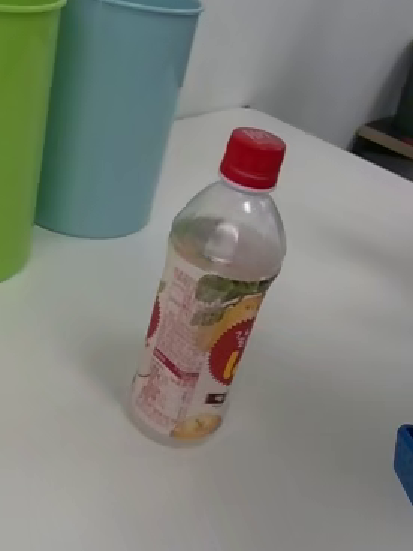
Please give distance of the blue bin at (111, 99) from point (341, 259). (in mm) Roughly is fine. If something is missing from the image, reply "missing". 322 millimeters
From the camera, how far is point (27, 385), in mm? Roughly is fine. 404 millimeters
